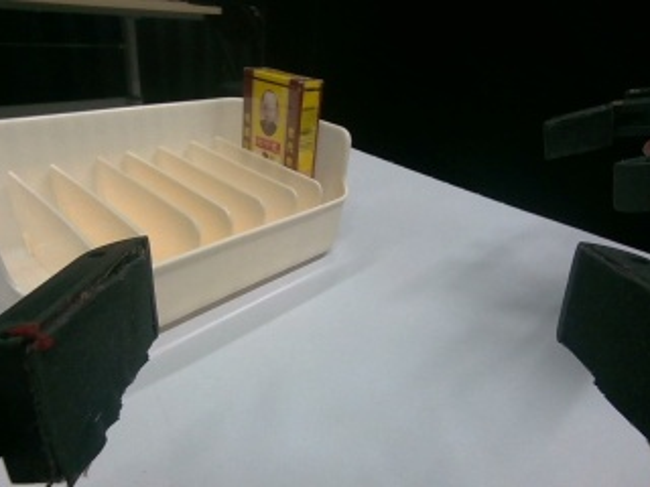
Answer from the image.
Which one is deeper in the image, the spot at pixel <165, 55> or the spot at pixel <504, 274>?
The spot at pixel <165, 55>, by depth.
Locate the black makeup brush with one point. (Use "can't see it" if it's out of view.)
can't see it
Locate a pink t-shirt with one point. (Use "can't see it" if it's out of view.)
can't see it
